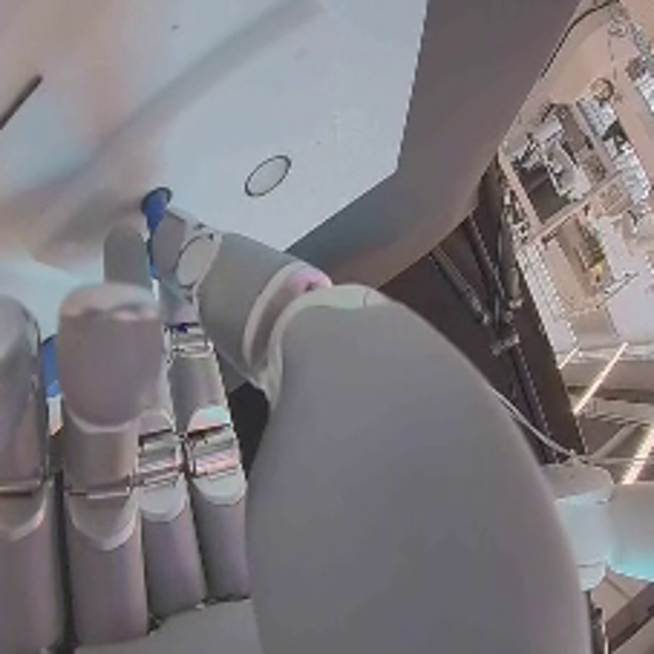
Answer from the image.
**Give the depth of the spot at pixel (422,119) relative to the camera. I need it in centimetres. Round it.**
Approx. 22 centimetres

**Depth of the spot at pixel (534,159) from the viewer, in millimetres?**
Approx. 3072 millimetres

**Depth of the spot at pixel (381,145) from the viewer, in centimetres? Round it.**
Approx. 22 centimetres

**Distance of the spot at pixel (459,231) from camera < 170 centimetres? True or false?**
True

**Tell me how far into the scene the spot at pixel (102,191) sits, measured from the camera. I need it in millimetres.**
Approx. 108 millimetres

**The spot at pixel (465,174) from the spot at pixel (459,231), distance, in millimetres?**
Approx. 374 millimetres

